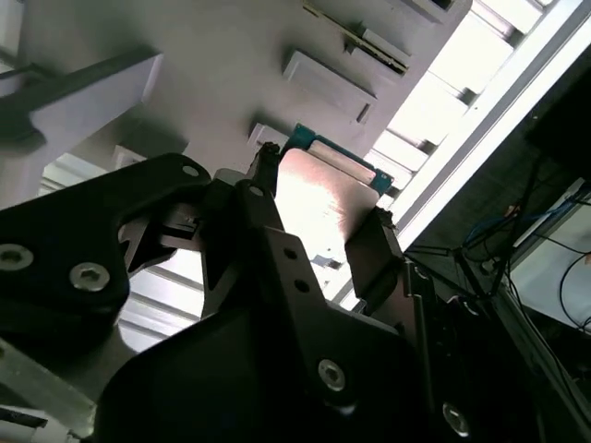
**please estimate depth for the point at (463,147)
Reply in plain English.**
The range from the camera to the point at (463,147) is 25.1 cm.

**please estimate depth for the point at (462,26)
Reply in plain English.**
The range from the camera to the point at (462,26) is 21.1 cm.

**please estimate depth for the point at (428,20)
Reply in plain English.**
The range from the camera to the point at (428,20) is 20.2 cm.

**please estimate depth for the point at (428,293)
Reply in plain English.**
The range from the camera to the point at (428,293) is 10.6 cm.

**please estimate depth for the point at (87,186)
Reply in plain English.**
The range from the camera to the point at (87,186) is 8.2 cm.

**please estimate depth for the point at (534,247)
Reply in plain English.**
The range from the camera to the point at (534,247) is 115.3 cm.

